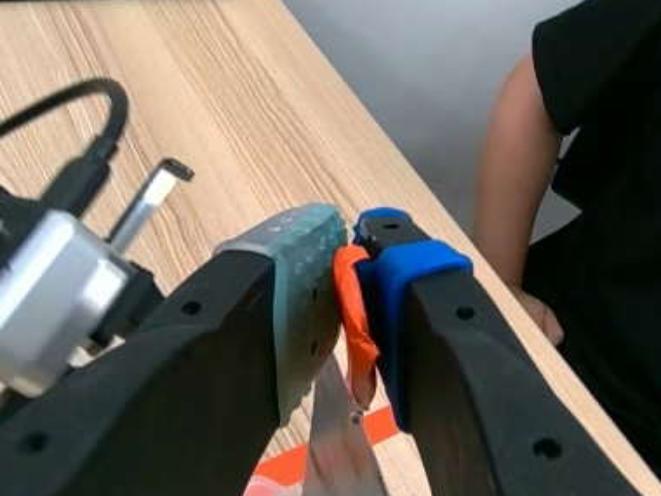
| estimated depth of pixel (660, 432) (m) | 0.630 |
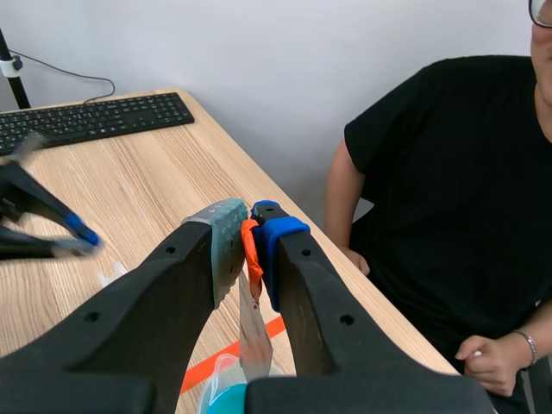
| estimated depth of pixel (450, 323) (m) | 0.643 |
